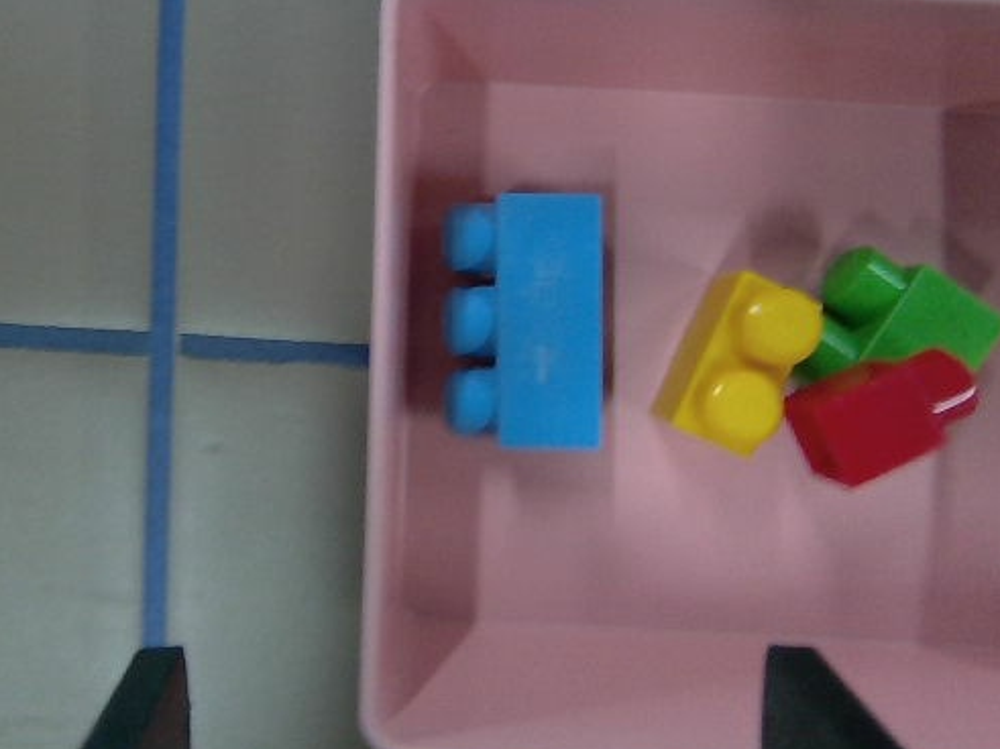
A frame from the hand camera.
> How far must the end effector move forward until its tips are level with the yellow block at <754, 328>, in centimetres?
That'd be 17.7 centimetres.
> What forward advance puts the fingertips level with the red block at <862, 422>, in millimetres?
Approximately 159 millimetres.
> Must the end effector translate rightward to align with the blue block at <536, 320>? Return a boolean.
true
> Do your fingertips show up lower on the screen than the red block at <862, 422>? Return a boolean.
True.
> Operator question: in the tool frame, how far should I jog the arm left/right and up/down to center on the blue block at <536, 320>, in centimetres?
You'd move 3.3 centimetres right and 3.7 centimetres up.
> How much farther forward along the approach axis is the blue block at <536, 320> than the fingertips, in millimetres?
I'd say 195 millimetres.
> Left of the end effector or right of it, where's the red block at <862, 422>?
It's right for the red block at <862, 422>.
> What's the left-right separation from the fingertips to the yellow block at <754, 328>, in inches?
Roughly 4.2 inches right.
